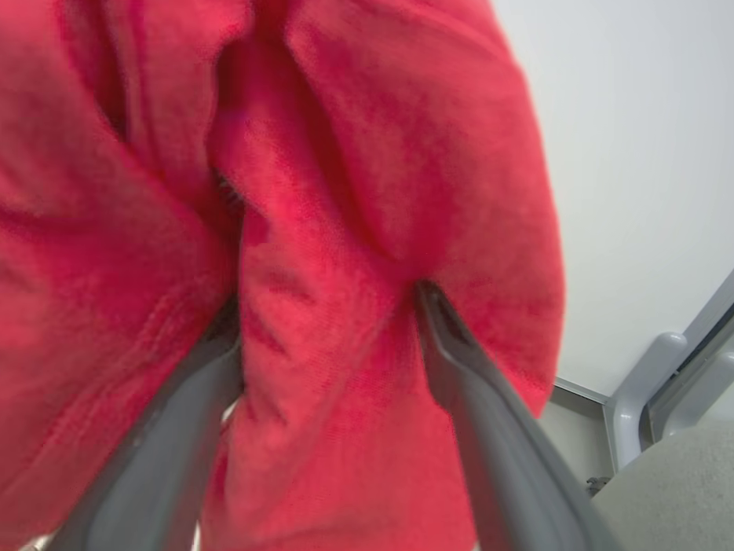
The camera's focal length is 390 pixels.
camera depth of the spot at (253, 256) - 0.074 meters
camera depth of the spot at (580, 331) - 0.651 meters
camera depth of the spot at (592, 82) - 0.484 meters
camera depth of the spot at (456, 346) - 0.079 meters
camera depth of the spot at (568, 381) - 0.706 meters
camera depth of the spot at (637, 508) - 0.371 meters
